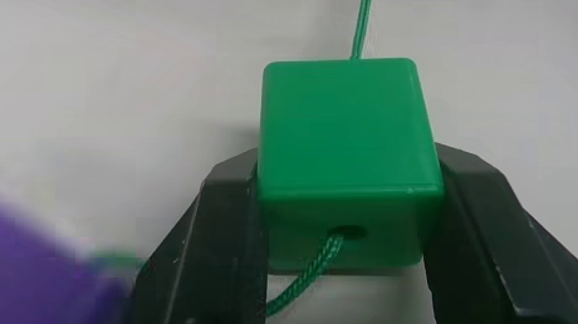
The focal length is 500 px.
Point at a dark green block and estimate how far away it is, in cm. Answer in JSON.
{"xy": [343, 153], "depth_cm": 7.9}
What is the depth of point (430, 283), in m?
0.08
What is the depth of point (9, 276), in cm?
8.0
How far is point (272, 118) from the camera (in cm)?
8.5
